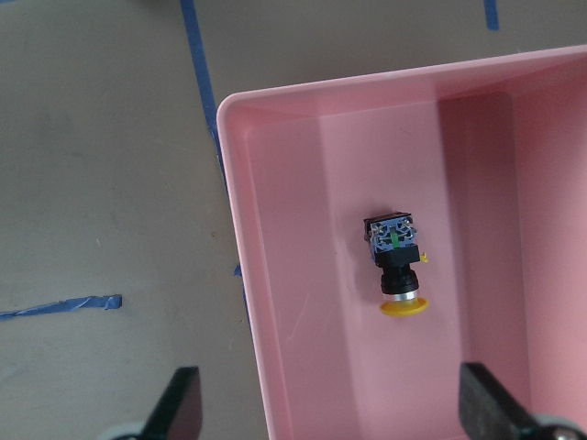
Input: Distance of point (300, 306) relative to point (206, 426)?
(A) 23.1 centimeters
(B) 13.3 centimeters
Output: (B) 13.3 centimeters
Input: Estimate the distance between the camera and point (448, 102).
(A) 60.5 centimeters
(B) 19.0 centimeters
(C) 33.9 centimeters
Output: (C) 33.9 centimeters
Input: i need the depth for point (8, 148)
(A) 32.5 centimeters
(B) 50.8 centimeters
(C) 124.0 centimeters
(D) 79.4 centimeters
Output: (A) 32.5 centimeters
Input: Report the depth value at point (332, 426).
(A) 7.7 centimeters
(B) 36.7 centimeters
(C) 13.0 centimeters
(D) 21.8 centimeters
Output: (B) 36.7 centimeters
Input: Estimate how far point (448, 102) lies from point (212, 282) in the physical scene.
(A) 86.3 centimeters
(B) 45.4 centimeters
(C) 23.9 centimeters
(D) 164.0 centimeters
Output: (C) 23.9 centimeters
Input: Depth of point (206, 426) from the viewer?
(A) 21.9 centimeters
(B) 13.1 centimeters
(C) 36.4 centimeters
(D) 7.9 centimeters
Output: (C) 36.4 centimeters
